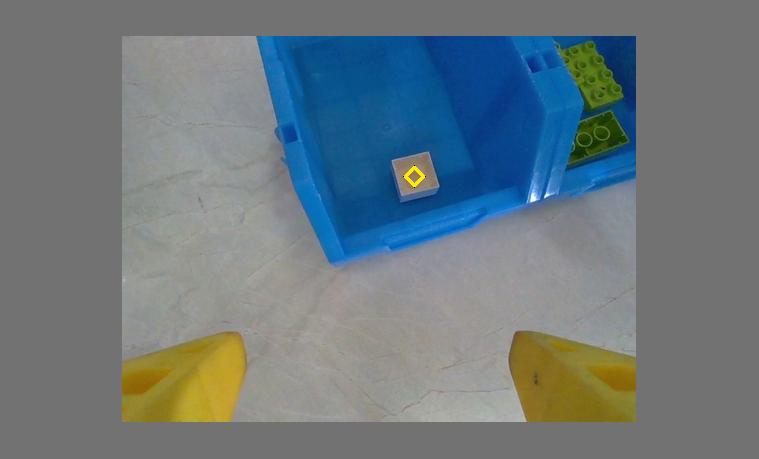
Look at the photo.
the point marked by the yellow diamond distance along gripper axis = 17.9 centimeters
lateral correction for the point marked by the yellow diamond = right
